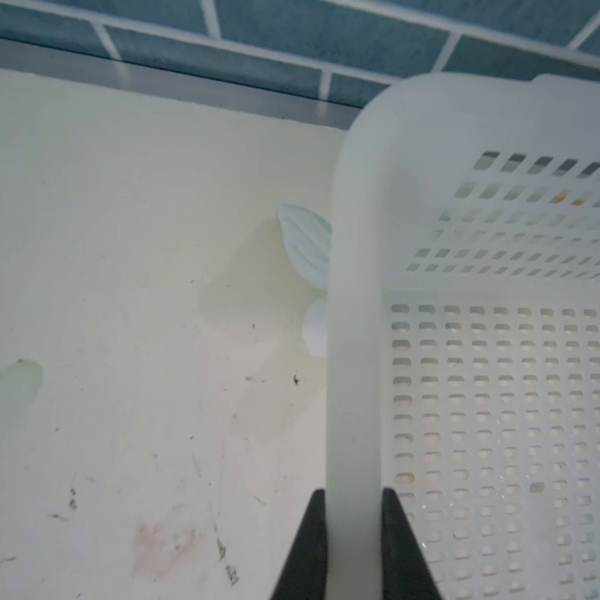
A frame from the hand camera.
How far must the jaws travel forward to reach the level of the white basket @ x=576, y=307?
4.7 inches
The white basket, left or right of the fingertips, and how much?
right 5.5 inches
